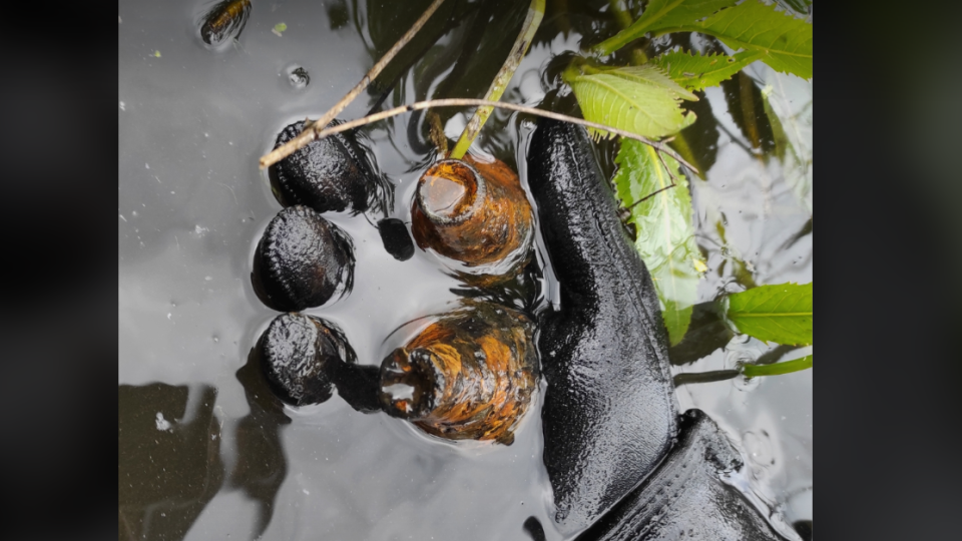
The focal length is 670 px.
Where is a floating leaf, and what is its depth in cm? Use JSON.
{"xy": [660, 229], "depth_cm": 28.0}
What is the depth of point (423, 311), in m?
0.281
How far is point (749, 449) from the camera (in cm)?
29.9
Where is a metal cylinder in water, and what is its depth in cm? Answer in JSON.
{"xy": [473, 213], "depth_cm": 22.0}
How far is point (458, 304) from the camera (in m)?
0.281
